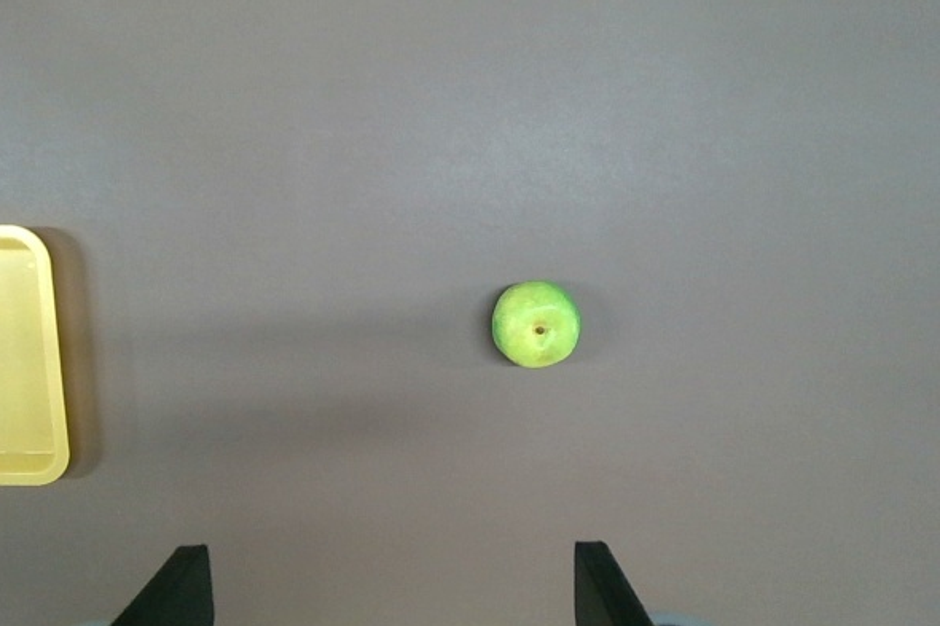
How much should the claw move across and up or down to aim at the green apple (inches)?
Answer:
4.2 in to the right; 0.8 in up
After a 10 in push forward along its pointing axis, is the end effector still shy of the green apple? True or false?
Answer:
true
